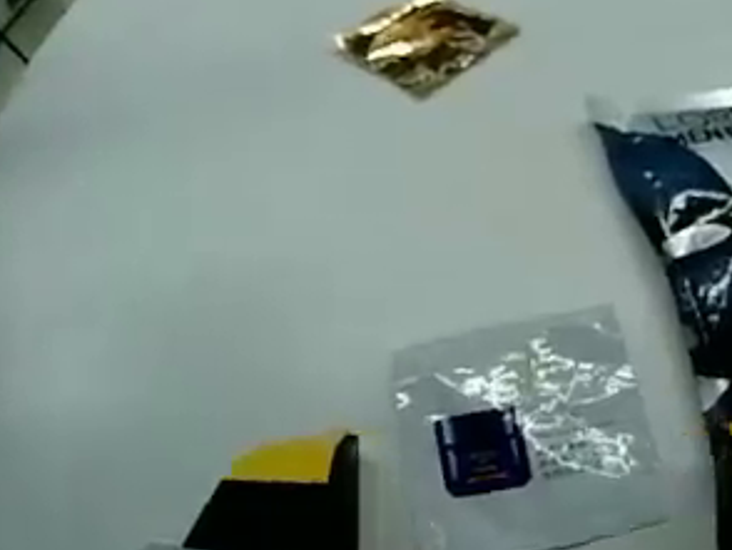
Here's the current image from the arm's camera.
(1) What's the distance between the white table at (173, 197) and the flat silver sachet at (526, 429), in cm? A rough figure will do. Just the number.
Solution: 16
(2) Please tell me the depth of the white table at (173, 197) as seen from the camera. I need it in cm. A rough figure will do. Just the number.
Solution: 21
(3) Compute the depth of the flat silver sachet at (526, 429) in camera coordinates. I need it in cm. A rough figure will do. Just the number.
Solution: 13
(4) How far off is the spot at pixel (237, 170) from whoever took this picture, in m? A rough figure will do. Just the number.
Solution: 0.21
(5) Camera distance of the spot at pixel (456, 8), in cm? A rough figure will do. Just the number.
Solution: 23
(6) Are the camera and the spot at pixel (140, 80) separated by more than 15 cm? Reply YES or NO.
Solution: YES.
